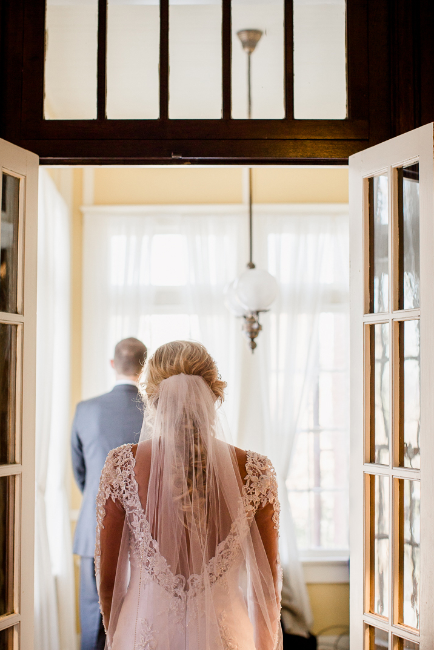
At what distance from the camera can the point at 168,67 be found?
2323 millimetres

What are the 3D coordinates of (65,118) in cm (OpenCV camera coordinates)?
(-55, -74, 233)

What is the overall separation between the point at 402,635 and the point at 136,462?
0.95m

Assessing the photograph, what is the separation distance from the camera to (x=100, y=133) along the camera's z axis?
7.54 ft

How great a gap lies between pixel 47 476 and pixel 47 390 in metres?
0.58

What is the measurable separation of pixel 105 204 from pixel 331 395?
2255 mm

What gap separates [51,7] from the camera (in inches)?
92.5

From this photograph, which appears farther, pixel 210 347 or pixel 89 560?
pixel 210 347

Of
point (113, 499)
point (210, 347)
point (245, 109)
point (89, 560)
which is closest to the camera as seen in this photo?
point (113, 499)

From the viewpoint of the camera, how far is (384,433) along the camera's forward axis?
83.4 inches

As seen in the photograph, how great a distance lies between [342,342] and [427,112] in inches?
109

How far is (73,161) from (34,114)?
21cm

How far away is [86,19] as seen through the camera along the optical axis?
7.67ft

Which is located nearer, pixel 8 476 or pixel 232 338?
pixel 8 476

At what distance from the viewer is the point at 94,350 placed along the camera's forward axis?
4.86 metres

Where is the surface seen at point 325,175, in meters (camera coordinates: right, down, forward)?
(0.83, -1.14, 5.00)

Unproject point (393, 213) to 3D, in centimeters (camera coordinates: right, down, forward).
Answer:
(56, -36, 209)

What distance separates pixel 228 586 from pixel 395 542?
55 centimetres

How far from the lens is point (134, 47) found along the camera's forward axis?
234 centimetres

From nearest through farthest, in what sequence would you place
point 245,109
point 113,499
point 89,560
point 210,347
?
1. point 113,499
2. point 245,109
3. point 89,560
4. point 210,347

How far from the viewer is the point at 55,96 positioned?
7.71 feet

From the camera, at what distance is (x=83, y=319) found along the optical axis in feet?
16.0

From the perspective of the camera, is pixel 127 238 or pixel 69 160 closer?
pixel 69 160
